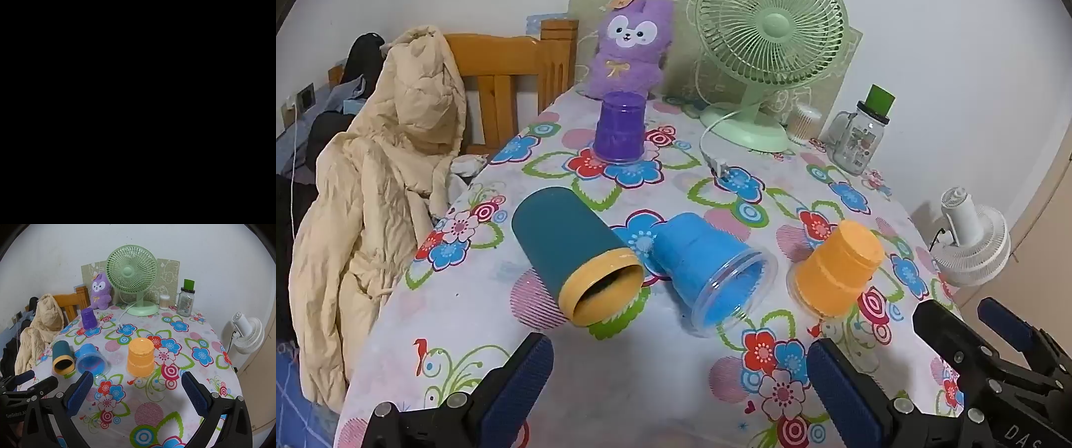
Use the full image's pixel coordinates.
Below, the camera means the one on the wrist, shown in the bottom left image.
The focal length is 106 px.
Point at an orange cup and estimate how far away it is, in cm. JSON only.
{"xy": [140, 359], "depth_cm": 20.9}
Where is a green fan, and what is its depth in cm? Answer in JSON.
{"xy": [131, 279], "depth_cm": 35.1}
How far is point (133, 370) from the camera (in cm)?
23.1
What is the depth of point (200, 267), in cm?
40.9
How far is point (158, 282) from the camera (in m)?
0.522
